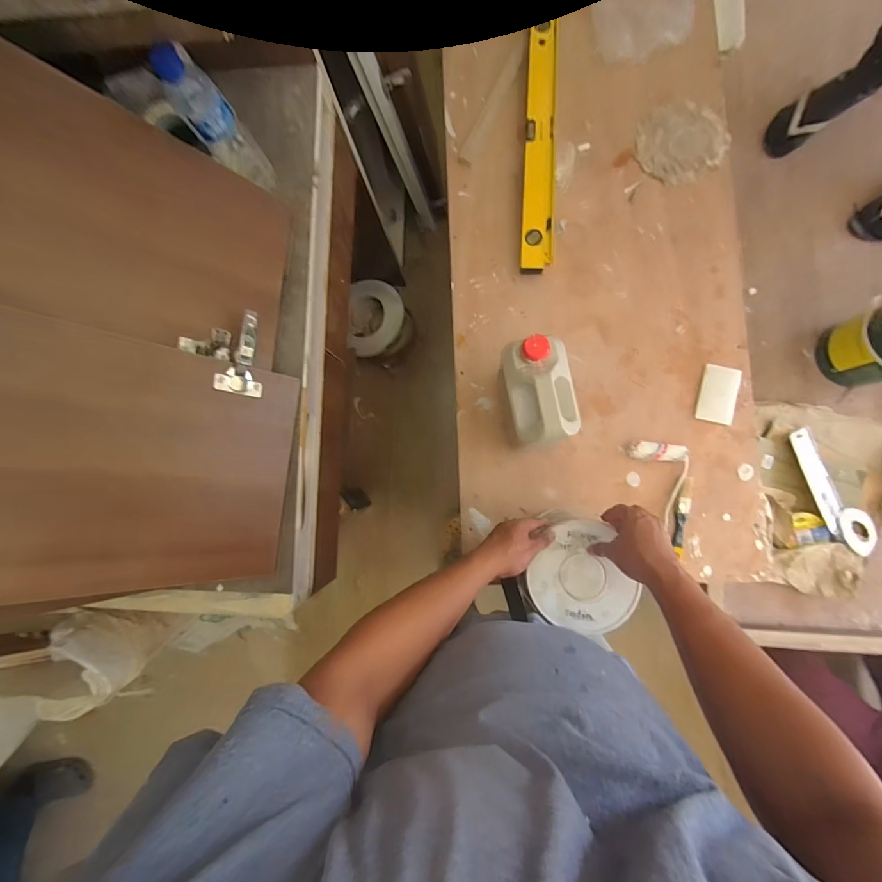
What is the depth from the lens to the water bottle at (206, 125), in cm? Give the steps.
Edge pixels: (152, 47), (270, 190)
Physical size parallel to the image plane ≈ 26.3 cm
Size in the image = √((270 − 152)² + (190 − 47)²) = 185 px
Focal length ≈ 390 px
Depth = focal length × physical size / size in the image = 390 × 26.3 / 185 = 55.4 cm
